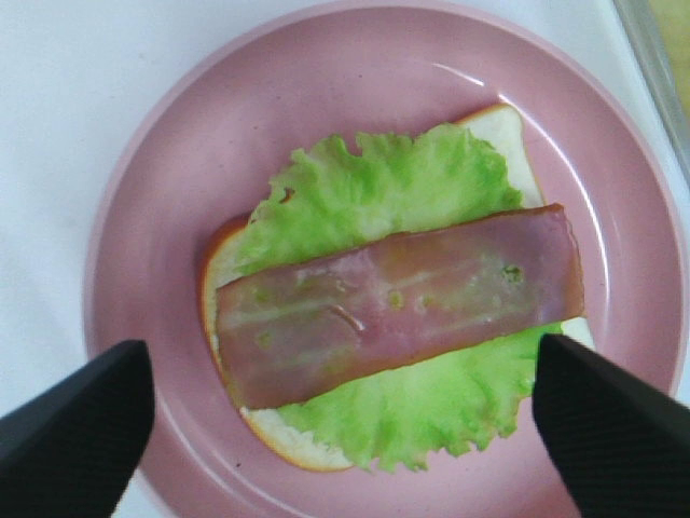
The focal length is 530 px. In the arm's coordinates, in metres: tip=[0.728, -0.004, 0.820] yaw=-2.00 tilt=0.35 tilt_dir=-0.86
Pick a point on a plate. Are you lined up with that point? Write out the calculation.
Plate: at (341, 67)
Spot straight below the gripper: (315, 326)
Error right in the picture ≈ 0.011 m
Error up in the picture ≈ 0.089 m
Picture right, in the arm's axes = (cos(yaw), sin(yaw)) = (cos(-2.00), sin(-2.00)) = (-0.416, -0.909)
Picture up, in the arm's axes = (-sin(yaw), cos(yaw)) = (0.909, -0.416)
Move = error right × picture right + error up × picture up = 0.011 × (-0.416, -0.909) + 0.089 × (0.909, -0.416) = (0.076, -0.047) m
Goal = tip + move = (0.728, -0.004) + (0.076, -0.047) = (0.804, -0.051) m
Length of the move = √(0.076² + (-0.047)²) = 0.089 m
Lined up (within 0.02 m)? 0.089 ≥ 0.02, so no
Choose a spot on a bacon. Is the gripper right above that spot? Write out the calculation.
Bacon: at (399, 301)
Spot straight below the gripper: (315, 326)
Error right in the picture ≈ 0.025 m
Error up in the picture ≈ 0.009 m
Picture right, in the arm's axes = (cos(yaw), sin(yaw)) = (cos(-2.00), sin(-2.00)) = (-0.416, -0.909)
Picture up, in the arm's axes = (-sin(yaw), cos(yaw)) = (0.909, -0.416)
Move = error right × picture right + error up × picture up = 0.025 × (-0.416, -0.909) + 0.009 × (0.909, -0.416) = (-0.002, -0.026) m
Goal = tip + move = (0.728, -0.004) + (-0.002, -0.026) = (0.726, -0.030) m
Length of the move = √((-0.002)² + (-0.026)²) = 0.026 m
Lined up (within 0.02 m)? 0.026 ≥ 0.02, so no
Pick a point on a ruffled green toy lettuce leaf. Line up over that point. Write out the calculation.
Ruffled green toy lettuce leaf: at (336, 200)
Spot straight below the gripper: (315, 326)
Error right in the picture ≈ 0.008 m
Error up in the picture ≈ 0.041 m
Picture right, in the arm's axes = (cos(yaw), sin(yaw)) = (cos(-2.00), sin(-2.00)) = (-0.416, -0.909)
Picture up, in the arm's axes = (-sin(yaw), cos(yaw)) = (0.909, -0.416)
Move = error right × picture right + error up × picture up = 0.008 × (-0.416, -0.909) + 0.041 × (0.909, -0.416) = (0.034, -0.024) m
Goal = tip + move = (0.728, -0.004) + (0.034, -0.024) = (0.762, -0.028) m
Length of the move = √(0.034² + (-0.024)²) = 0.042 m
Already lined up (within 0.02 m)? 0.042 ≥ 0.02, so no
